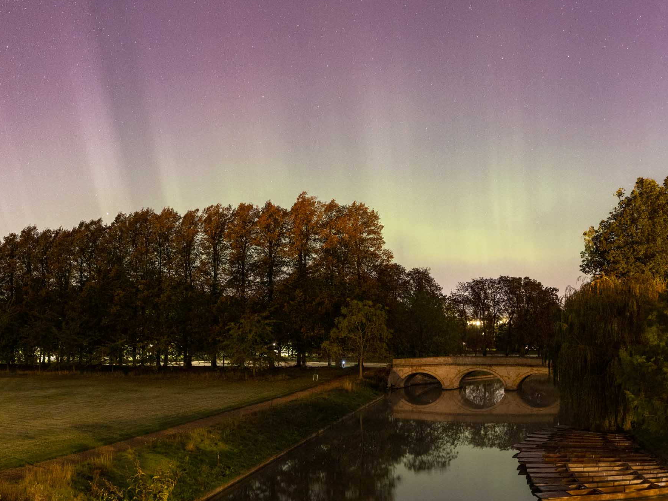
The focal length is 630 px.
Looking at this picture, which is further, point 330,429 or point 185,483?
point 330,429

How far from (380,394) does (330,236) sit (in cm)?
1838

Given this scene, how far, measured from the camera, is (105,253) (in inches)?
3070

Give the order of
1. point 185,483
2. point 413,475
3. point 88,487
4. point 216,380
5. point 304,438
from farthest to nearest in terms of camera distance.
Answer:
point 216,380
point 304,438
point 413,475
point 185,483
point 88,487

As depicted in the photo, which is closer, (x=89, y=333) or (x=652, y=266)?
(x=652, y=266)

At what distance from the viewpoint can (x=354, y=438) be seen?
44887 mm

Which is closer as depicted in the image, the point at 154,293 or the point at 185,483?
the point at 185,483

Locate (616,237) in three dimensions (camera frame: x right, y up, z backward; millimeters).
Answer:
(25215, 1186, -57343)

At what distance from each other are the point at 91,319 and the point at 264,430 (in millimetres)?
43811

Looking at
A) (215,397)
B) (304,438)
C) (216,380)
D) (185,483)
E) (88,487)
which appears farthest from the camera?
(216,380)

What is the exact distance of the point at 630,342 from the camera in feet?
126

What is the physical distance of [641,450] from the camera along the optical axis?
34357 millimetres

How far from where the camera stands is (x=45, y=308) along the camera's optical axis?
78.2m

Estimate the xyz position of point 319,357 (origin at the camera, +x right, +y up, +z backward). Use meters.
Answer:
(-1.75, -12.59, -74.35)

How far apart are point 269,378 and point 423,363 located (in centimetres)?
1803

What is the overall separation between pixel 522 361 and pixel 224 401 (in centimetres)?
3433

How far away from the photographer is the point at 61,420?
126 ft

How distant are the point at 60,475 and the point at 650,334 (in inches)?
991

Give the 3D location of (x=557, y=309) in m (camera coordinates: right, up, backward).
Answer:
(15.24, -4.05, -43.77)

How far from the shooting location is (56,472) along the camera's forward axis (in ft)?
70.3

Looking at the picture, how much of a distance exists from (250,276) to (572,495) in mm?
51651

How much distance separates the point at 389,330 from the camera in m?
71.0

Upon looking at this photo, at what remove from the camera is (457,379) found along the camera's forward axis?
74.8 meters
